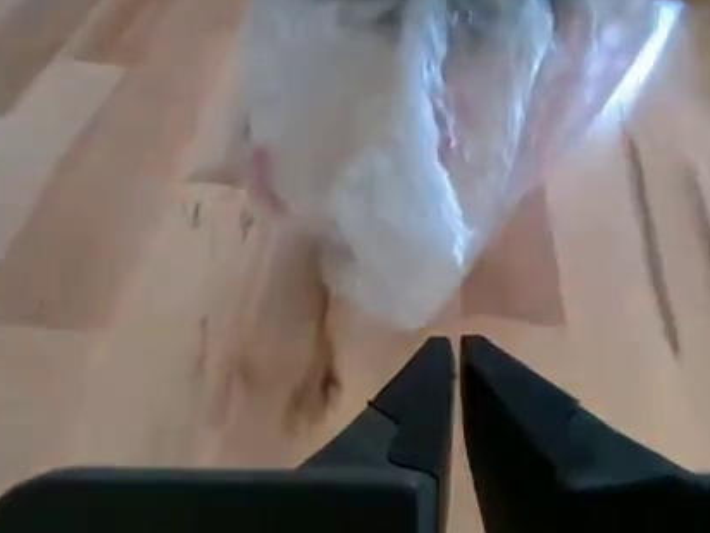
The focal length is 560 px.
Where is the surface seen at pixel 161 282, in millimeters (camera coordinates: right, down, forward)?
(-73, 6, 217)

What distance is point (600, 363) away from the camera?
0.684 feet

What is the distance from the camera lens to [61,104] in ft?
0.904

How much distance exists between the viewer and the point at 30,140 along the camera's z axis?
0.259 meters

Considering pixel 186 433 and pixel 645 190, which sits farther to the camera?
pixel 645 190

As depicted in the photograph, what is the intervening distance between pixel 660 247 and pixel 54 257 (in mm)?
258

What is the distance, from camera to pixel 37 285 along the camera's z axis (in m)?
0.213

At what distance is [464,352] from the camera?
97 mm

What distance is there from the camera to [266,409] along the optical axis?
0.621 feet

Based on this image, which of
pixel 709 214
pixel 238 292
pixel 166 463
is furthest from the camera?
pixel 709 214

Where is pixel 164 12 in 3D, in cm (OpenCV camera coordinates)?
(-11.0, -14.7, 33.2)

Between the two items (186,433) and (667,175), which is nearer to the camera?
(186,433)

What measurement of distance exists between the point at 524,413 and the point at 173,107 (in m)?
0.256

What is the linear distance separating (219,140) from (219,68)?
59 millimetres

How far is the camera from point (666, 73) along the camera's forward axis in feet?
1.119

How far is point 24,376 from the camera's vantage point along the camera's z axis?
0.191m

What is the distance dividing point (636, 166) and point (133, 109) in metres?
0.255

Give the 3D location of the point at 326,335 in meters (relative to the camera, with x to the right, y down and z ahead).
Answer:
(-0.010, 0.026, 0.208)

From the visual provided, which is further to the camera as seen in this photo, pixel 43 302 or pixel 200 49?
pixel 200 49

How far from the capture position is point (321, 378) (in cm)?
19.7

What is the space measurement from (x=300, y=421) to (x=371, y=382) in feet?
0.093

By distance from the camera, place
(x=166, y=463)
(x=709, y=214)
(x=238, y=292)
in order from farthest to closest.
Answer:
(x=709, y=214), (x=238, y=292), (x=166, y=463)

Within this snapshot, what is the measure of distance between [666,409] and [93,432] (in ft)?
0.650
